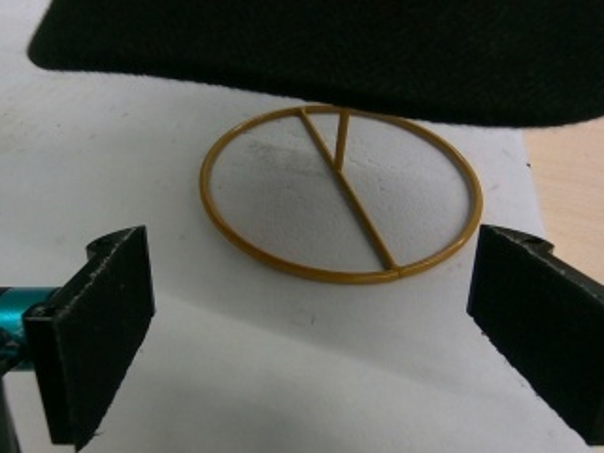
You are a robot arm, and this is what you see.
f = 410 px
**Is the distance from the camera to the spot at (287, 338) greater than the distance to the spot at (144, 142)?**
no

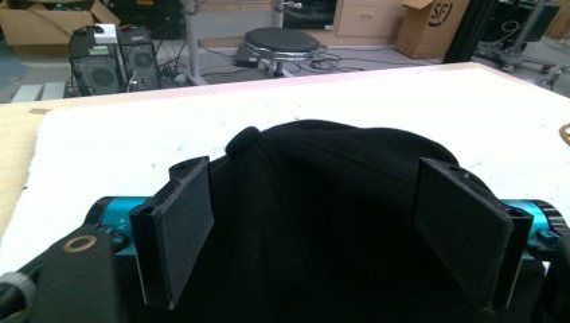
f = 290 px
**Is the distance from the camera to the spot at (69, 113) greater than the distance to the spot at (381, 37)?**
no

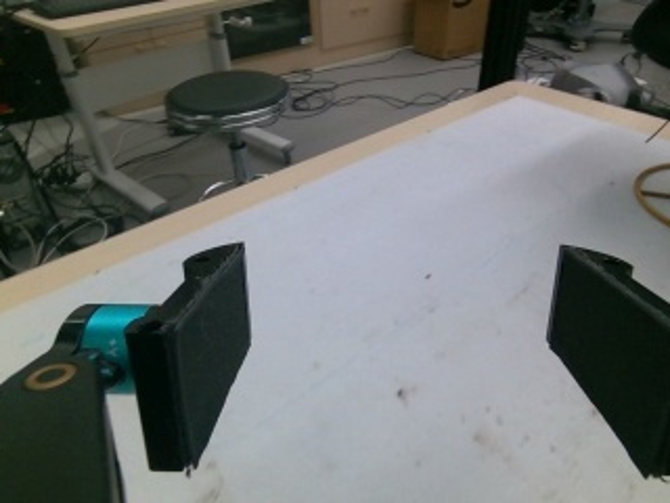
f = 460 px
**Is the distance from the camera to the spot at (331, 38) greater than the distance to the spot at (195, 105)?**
yes

